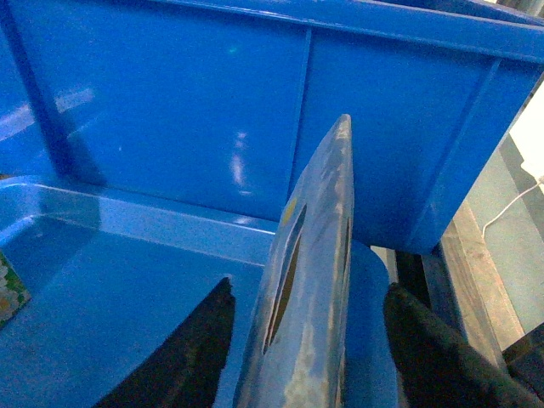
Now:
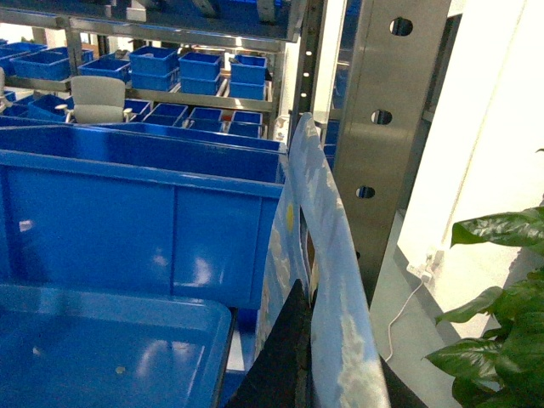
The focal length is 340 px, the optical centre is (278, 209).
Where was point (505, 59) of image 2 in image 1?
out of view
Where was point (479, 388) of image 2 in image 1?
out of view
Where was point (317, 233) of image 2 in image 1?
moved
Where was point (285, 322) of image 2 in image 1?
on the gripper
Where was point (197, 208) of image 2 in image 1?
[355, 76]
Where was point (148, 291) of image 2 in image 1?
[251, 213]
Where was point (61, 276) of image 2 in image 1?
[124, 179]
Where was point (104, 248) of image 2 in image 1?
[183, 142]
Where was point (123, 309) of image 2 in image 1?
[215, 237]
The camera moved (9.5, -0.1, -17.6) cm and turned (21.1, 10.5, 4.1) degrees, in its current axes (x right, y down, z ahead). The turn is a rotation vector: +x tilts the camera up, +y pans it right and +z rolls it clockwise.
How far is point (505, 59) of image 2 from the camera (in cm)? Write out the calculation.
In image 1: out of view, so can't triangulate
Depth by eye: about 122.7 cm
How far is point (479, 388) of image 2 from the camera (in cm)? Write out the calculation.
In image 1: out of view, so can't triangulate
Depth by eye: about 96.3 cm
